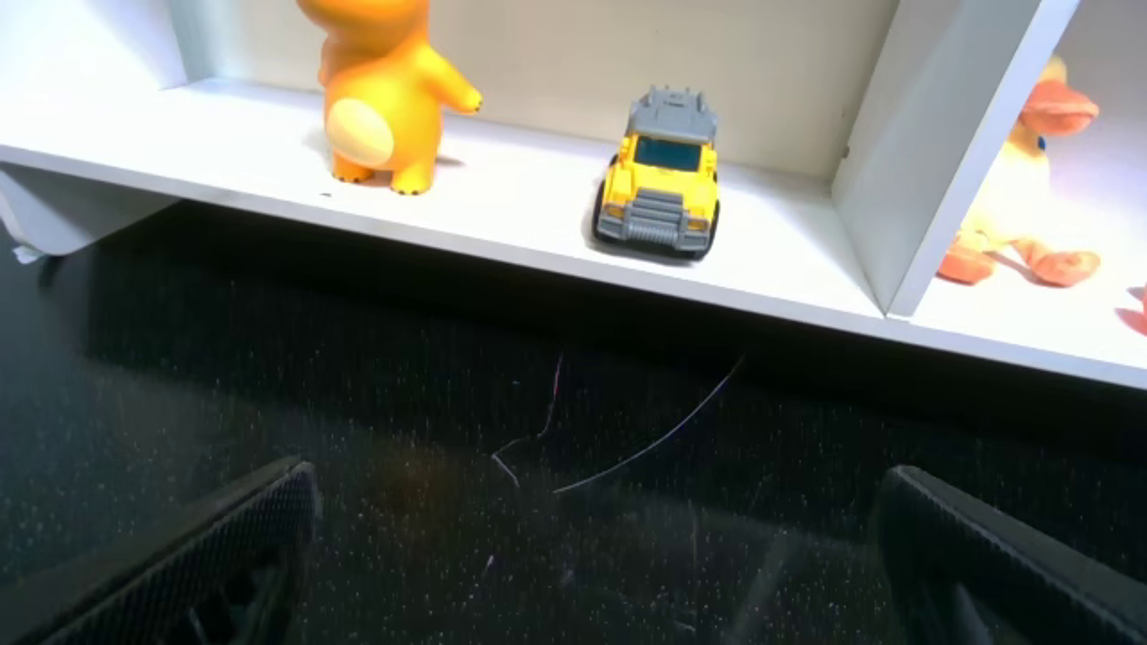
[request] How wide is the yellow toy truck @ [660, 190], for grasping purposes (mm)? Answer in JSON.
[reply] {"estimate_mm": 52}
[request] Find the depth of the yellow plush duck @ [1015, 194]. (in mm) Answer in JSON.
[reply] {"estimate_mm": 314}
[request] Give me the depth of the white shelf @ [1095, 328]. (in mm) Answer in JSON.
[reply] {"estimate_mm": 300}
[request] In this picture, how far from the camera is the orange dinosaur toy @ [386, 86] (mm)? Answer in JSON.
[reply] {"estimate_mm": 304}
